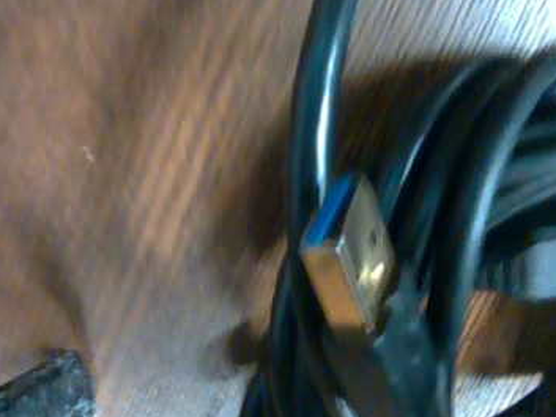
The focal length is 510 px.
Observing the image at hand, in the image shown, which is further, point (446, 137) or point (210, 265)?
point (210, 265)

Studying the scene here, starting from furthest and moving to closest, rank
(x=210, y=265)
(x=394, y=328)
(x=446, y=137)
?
(x=210, y=265)
(x=446, y=137)
(x=394, y=328)

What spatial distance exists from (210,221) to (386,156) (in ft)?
0.12

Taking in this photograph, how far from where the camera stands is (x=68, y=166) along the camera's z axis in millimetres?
93

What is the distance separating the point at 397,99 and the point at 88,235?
64 mm

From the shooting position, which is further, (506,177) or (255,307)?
(255,307)

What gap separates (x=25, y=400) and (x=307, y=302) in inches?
1.72

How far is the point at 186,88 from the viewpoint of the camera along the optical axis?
3.63 inches

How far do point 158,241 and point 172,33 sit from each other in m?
0.04

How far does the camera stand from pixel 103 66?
3.50 inches

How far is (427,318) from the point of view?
7.7cm

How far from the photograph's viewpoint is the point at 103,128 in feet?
0.30

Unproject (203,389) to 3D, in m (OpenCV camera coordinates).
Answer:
(-0.016, 0.039, 0.113)

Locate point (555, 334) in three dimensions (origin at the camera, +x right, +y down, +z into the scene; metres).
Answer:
(0.072, 0.033, 0.126)

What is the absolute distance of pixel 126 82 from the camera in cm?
9.0

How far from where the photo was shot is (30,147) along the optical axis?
0.299 ft

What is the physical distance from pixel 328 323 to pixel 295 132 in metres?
0.02

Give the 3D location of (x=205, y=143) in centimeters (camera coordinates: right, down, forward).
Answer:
(-1.3, -1.2, 9.6)

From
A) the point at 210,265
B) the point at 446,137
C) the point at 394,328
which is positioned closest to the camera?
the point at 394,328

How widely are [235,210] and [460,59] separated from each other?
0.176 feet

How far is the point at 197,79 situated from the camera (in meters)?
0.09

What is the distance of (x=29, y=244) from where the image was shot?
0.10m
